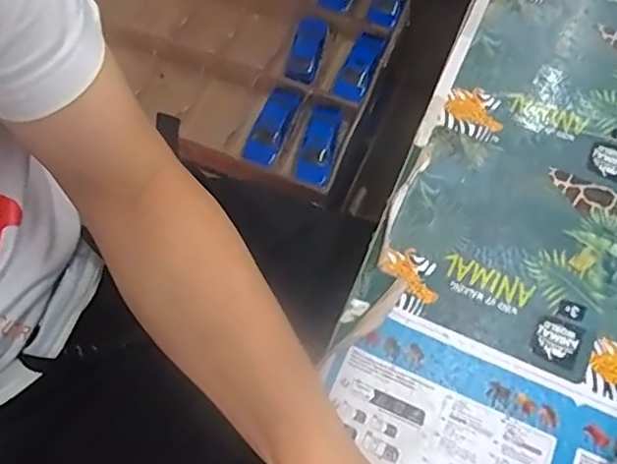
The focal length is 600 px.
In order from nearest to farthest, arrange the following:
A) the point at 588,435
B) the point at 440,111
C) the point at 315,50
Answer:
the point at 588,435 → the point at 440,111 → the point at 315,50

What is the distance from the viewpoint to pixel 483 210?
0.413 metres

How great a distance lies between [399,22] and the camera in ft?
3.138

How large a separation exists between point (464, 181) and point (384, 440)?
0.603 ft

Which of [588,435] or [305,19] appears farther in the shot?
[305,19]

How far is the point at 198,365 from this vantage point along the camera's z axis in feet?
1.098

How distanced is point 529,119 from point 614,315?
0.151 m

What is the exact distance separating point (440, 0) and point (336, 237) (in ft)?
2.803

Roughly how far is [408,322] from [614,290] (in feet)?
0.450

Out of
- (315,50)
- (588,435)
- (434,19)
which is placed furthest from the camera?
(434,19)

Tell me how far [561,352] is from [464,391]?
6.8 cm

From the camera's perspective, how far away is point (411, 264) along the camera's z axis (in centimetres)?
39.7

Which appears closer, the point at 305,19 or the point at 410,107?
the point at 305,19

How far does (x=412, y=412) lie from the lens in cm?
36.1

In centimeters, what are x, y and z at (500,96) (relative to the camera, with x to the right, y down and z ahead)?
(14.3, -10.0, 44.9)

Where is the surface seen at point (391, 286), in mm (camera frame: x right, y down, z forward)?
(53, 35, 387)

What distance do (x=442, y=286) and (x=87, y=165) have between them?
0.232 meters

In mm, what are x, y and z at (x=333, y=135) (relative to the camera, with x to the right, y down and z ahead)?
(36, -140, 872)

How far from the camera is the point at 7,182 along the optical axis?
404 millimetres

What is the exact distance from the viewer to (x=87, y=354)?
487mm

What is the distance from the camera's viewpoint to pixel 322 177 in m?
0.856

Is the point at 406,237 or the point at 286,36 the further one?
the point at 286,36

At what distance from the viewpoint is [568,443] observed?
35.5cm
